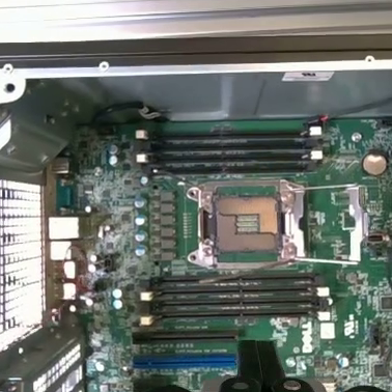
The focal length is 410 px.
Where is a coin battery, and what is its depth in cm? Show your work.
Position in the image: (373, 164)
Endpoints: (361, 162), (388, 162)
Apparent size = 388 − 361 = 27 px
True size ≈ 2.4 cm
Depth = focal length × true size ÷ apparent size = 410 × 2.4 ÷ 27 = 36.4 cm
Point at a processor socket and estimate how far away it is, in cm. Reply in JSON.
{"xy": [247, 221], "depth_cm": 35.7}
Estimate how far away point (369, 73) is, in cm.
24.2
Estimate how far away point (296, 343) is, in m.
0.35
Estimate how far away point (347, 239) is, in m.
0.36
